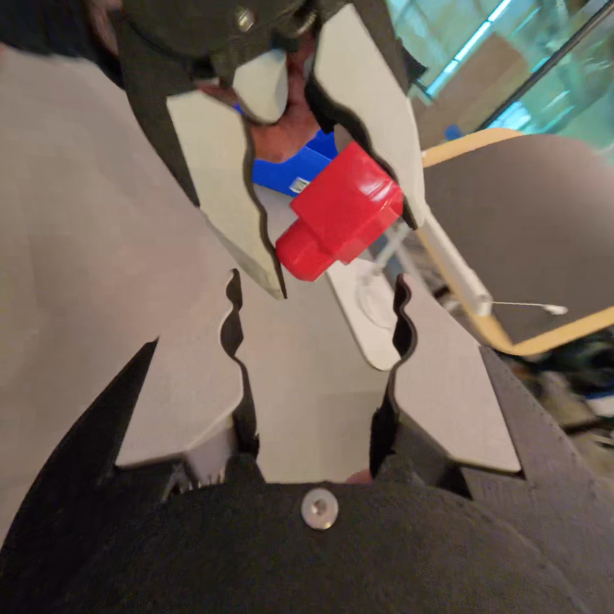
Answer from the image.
Is pixel (520, 454) farther from the camera than pixel (456, 182), or is it the other way around?
pixel (456, 182)
In the actual world, pixel (527, 447) is how far from pixel (75, 354)? Give it in inches. Digits only.
11.4
is pixel (286, 420) further away than 19 inches from cam
(Y/N)
N.
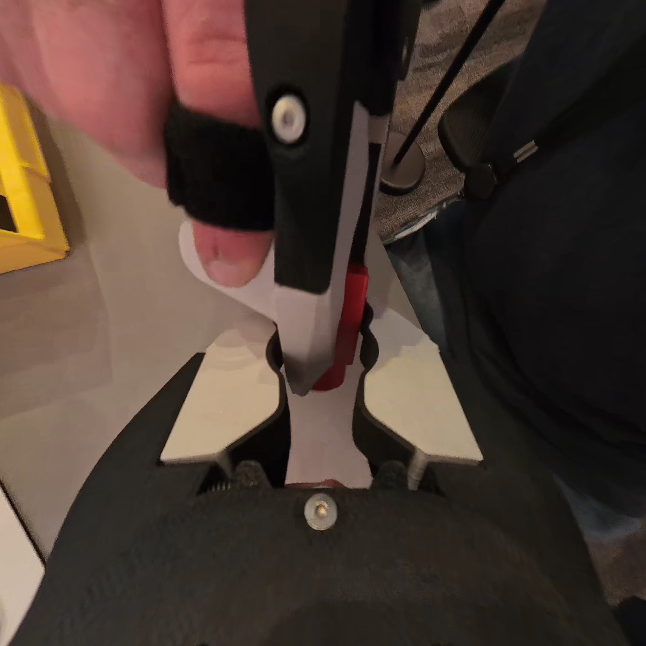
Is pixel (8, 59) farther from the camera than pixel (537, 23), or is it the other way around?
pixel (537, 23)
In the actual world, pixel (8, 59) is how far from pixel (537, 23)? Give it in inches. Digits only.
11.3
is pixel (140, 487) further away than 4 inches from cam
(Y/N)
N.
